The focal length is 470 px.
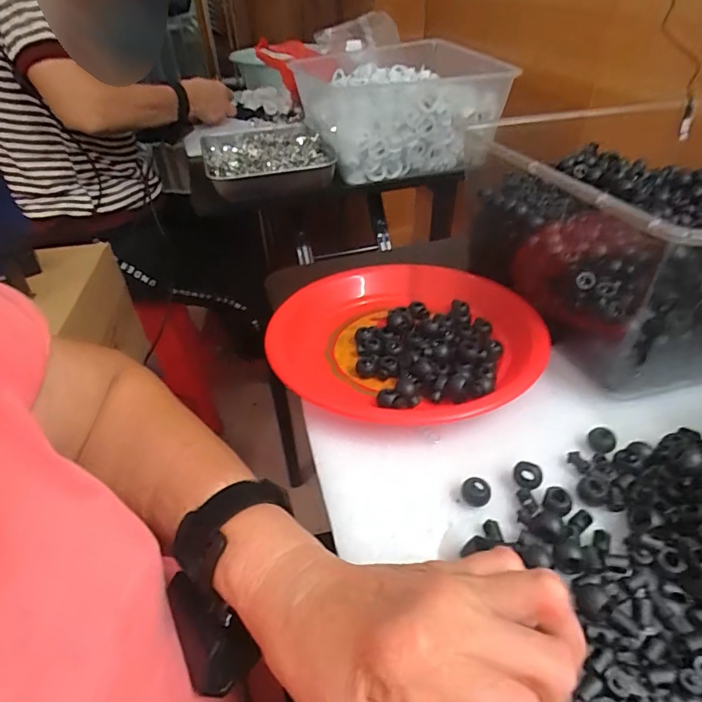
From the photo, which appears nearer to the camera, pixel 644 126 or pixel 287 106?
pixel 644 126

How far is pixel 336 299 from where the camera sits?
470 mm

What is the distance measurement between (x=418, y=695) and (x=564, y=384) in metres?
0.274

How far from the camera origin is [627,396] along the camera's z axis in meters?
0.355

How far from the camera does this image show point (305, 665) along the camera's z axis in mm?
188

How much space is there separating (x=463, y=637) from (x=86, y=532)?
164 mm

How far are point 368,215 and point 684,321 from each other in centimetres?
60.9

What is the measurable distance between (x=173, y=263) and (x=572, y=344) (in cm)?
76.9

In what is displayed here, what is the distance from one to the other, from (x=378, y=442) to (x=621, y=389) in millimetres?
188

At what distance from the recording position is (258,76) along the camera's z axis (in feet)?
3.741

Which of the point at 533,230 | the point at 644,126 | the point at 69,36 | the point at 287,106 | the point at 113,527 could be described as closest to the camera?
the point at 113,527

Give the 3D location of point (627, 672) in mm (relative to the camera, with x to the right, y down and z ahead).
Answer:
(126, 147, 215)

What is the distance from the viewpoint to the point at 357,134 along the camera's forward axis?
691mm

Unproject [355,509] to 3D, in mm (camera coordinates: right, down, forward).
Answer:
(3, 100, 298)

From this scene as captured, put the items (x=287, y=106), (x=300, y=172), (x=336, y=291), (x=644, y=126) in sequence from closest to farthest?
(x=336, y=291) < (x=644, y=126) < (x=300, y=172) < (x=287, y=106)

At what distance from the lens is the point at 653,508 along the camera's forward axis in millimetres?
265

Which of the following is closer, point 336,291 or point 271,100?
point 336,291

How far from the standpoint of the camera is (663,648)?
221 mm

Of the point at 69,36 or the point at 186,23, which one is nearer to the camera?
the point at 69,36

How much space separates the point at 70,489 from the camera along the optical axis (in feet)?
0.684

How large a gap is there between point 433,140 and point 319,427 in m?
0.551

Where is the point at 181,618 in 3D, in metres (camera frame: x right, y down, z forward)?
(-0.091, 0.143, 0.253)

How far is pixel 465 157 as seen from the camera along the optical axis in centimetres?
79.7
